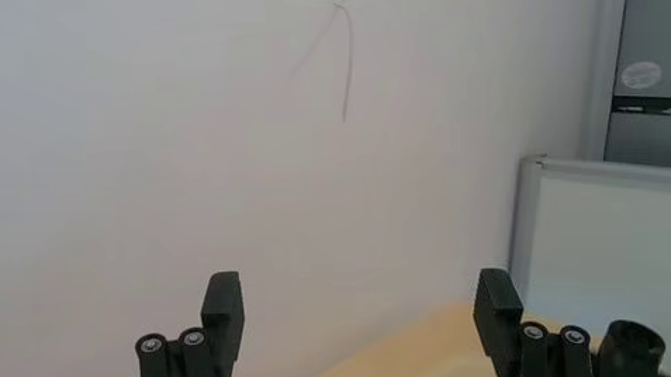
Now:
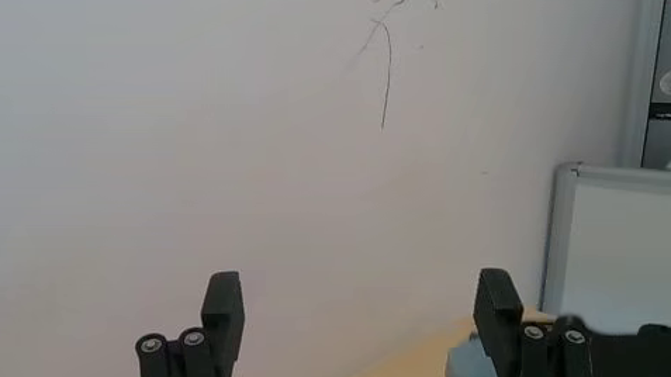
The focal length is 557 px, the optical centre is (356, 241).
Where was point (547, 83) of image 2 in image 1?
[512, 74]
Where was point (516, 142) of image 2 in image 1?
[481, 134]
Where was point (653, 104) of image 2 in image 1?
[616, 97]
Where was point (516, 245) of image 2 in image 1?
[482, 236]
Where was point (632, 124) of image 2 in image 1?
[594, 115]
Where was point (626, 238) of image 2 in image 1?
[590, 231]
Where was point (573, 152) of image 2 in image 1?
[537, 145]
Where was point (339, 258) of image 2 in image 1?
[299, 254]
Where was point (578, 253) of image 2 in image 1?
[543, 247]
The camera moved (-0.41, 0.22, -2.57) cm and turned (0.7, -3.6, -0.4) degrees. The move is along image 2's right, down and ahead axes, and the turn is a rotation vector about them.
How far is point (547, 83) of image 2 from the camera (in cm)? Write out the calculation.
In image 1: (512, 74)
Lens distortion: small
Without the rotation = (512, 74) rotated by (-0.7, 3.6, 0.4) degrees = (551, 79)
Parallax in x = 551 − 547 = 4 px, too small to triangulate
Estimated depth ≈ 84.4 cm
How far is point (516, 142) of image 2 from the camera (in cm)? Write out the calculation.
In image 1: (481, 134)
Lens distortion: small
Without the rotation = (481, 134) rotated by (-0.7, 3.6, 0.4) degrees = (519, 140)
Parallax in x = 519 − 516 = 3 px, too small to triangulate
Estimated depth ≈ 81.2 cm
